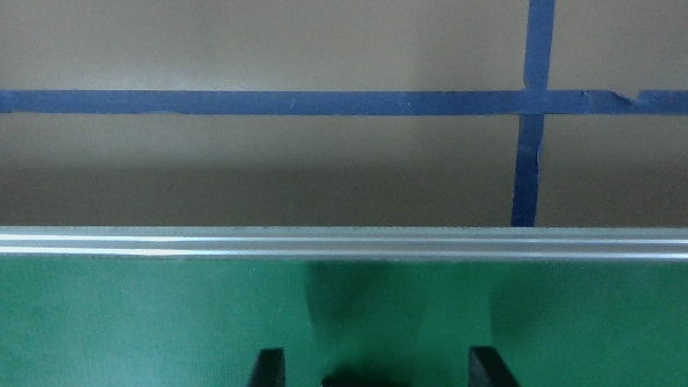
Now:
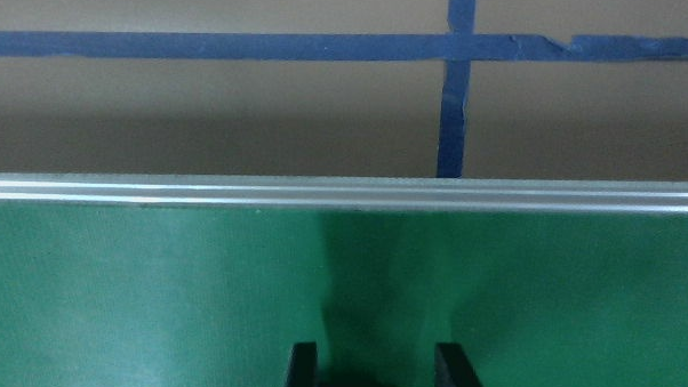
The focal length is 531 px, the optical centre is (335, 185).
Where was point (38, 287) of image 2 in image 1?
[158, 334]
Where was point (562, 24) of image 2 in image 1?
[630, 81]
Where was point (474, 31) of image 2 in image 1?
[548, 87]
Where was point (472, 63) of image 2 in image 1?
[546, 116]
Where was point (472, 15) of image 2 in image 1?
[546, 73]
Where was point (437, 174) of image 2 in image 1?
[511, 219]
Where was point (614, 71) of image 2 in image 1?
[678, 123]
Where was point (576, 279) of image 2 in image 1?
[672, 324]
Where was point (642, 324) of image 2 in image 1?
out of view
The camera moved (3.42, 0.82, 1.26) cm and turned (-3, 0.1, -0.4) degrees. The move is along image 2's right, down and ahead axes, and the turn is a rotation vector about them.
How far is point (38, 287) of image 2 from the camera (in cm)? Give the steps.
Same point in image 1: (158, 334)
Lens distortion: small
With the camera's turn undone = (158, 334) rotated by (3, -0.1, 0.4) degrees = (158, 303)
Parallax in x = 158 − 38 = 120 px
Pixels from centre = 158 − 335 = -177 px
Depth = (focal length × move right − pixels from centre × move ahead) ÷ parallax = (531 × 3.42 − (-177) × 1.26) ÷ 120 = (1816.02 − (-223.02)) ÷ 120 = 2039.04 ÷ 120 = 17.0 cm
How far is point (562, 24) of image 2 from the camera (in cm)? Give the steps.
Same point in image 1: (630, 81)
Lens distortion: small
With the camera's turn undone = (630, 81) rotated by (3, -0.1, 0.4) degrees = (633, 54)
Parallax in x = 633 − 562 = 71 px
Pixels from centre = 633 − 335 = 298 px
Depth = (focal length × move right − pixels from centre × move ahead) ÷ parallax = (531 × 3.42 − 298 × 1.26) ÷ 71 = (1816.02 − 375.48) ÷ 71 = 1440.54 ÷ 71 = 20.3 cm
